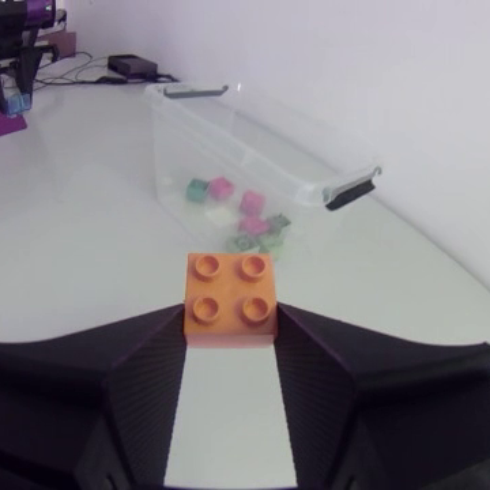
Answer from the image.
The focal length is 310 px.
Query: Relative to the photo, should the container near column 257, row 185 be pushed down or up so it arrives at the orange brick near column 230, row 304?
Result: down
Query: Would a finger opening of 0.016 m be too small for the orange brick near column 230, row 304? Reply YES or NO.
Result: YES
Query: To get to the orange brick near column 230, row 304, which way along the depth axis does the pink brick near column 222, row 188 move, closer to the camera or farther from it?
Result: closer
